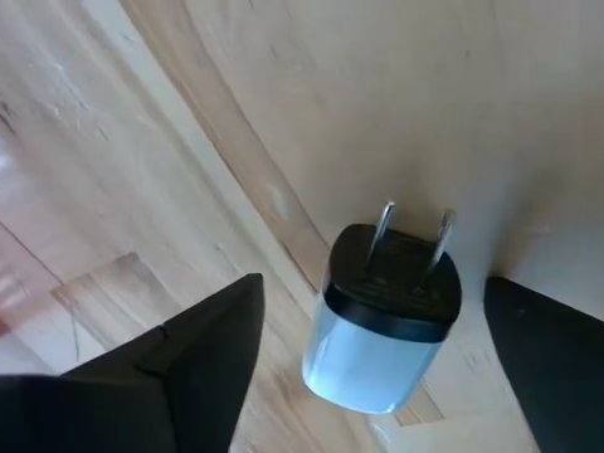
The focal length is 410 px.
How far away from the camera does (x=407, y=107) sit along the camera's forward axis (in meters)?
0.081

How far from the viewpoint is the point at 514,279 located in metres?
0.094

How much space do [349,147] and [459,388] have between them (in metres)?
0.079

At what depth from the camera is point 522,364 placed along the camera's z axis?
8.5 cm

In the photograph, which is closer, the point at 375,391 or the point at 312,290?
the point at 375,391

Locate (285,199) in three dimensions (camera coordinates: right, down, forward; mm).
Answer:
(-4, -6, 99)

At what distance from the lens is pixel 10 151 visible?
112mm

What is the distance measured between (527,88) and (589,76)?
0.035ft

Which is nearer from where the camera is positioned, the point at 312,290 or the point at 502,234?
the point at 502,234

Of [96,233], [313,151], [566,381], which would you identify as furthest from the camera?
[96,233]

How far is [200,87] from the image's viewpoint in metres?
0.090

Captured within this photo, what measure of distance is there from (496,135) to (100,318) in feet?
0.424

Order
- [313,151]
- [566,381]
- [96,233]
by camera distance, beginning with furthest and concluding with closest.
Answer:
[96,233] > [313,151] > [566,381]

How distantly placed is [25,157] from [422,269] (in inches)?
4.11

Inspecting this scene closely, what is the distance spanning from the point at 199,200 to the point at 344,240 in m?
0.039

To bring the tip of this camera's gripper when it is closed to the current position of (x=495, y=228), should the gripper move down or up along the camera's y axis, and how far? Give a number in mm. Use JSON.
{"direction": "up", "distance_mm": 19}

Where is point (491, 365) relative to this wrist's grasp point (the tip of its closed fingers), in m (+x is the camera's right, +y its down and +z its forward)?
(0.032, 0.019, 0.000)

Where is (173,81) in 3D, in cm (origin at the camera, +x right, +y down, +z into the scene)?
(-2.8, -3.2, 9.1)

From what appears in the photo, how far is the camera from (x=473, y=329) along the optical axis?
0.340ft

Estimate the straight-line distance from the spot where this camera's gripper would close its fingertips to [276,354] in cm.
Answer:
3.9

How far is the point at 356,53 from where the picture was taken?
79 millimetres

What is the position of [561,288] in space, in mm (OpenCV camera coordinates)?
(62, 15, 92)

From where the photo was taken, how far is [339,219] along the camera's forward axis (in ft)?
0.320

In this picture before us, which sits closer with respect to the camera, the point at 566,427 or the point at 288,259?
the point at 566,427

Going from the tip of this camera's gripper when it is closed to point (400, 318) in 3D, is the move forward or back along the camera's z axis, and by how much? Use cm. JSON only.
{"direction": "back", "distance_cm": 3.4}

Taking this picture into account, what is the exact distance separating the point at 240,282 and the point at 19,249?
77 mm

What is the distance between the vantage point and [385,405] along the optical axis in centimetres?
8.6
